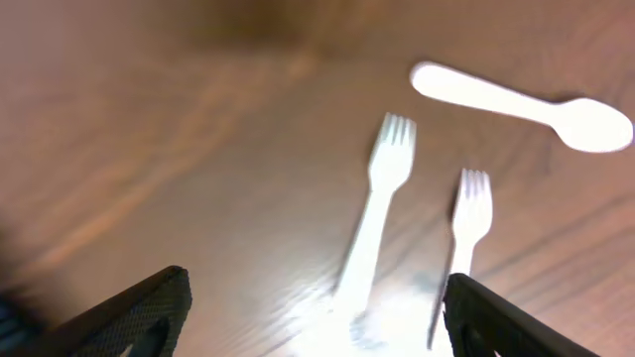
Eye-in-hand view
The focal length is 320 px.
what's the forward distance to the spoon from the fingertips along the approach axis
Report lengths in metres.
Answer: Estimated 0.165 m.
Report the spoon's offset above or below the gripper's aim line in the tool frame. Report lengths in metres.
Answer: Roughly 0.007 m up.
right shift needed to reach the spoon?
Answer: Yes
